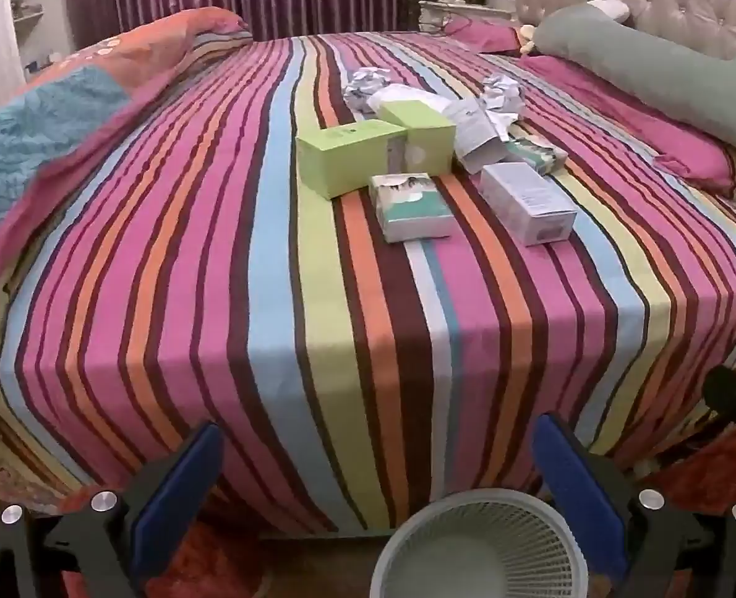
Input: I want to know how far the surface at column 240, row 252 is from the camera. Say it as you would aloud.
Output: twenty-nine centimetres
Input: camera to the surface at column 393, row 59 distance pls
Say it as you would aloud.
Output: eighty-one centimetres
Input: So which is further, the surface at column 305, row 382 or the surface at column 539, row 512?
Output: the surface at column 539, row 512
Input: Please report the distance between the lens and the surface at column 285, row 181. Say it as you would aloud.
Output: thirty-six centimetres
